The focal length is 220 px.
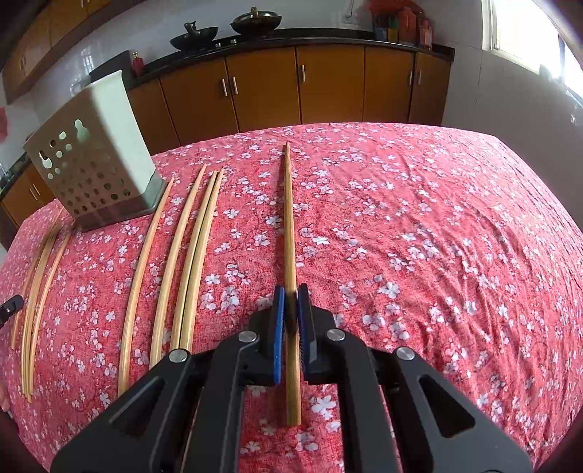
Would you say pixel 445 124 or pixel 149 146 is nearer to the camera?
pixel 149 146

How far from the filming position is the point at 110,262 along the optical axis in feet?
0.515

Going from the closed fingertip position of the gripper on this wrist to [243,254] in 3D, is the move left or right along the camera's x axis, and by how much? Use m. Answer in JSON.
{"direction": "left", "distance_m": 0.034}

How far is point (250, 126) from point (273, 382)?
1.373 meters

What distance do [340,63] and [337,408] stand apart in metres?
1.430

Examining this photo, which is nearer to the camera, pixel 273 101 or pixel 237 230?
pixel 237 230

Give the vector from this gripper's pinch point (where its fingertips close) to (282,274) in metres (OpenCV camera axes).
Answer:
(-0.006, -0.013, 0.012)

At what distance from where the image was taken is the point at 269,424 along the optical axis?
83mm

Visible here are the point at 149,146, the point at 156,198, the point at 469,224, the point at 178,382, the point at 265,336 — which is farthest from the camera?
the point at 149,146

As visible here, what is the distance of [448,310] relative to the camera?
0.366 ft

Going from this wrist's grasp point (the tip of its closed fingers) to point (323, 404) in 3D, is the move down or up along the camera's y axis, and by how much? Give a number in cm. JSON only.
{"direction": "down", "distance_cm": 4.8}

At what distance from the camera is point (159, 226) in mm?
182

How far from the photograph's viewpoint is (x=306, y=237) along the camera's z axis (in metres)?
0.161

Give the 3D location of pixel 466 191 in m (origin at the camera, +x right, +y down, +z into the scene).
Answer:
(0.193, -0.050, 0.188)

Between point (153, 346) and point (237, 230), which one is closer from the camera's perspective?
point (153, 346)

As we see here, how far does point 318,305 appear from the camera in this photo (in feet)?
0.419

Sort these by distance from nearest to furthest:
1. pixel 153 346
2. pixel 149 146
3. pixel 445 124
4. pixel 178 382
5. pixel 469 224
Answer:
1. pixel 178 382
2. pixel 153 346
3. pixel 469 224
4. pixel 149 146
5. pixel 445 124

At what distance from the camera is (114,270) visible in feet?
0.495

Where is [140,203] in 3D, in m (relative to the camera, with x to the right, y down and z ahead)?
(-0.150, -0.033, 0.186)

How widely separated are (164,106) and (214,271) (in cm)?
131.0

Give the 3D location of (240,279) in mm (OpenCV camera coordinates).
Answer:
(-33, 28, 141)

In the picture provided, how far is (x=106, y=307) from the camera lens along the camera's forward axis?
5.01 inches

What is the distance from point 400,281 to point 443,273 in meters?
0.036

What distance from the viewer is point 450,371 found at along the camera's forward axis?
8.6cm

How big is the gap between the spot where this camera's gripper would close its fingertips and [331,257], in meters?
0.039

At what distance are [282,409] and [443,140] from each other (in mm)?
386

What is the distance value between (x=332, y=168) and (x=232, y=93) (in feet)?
3.777
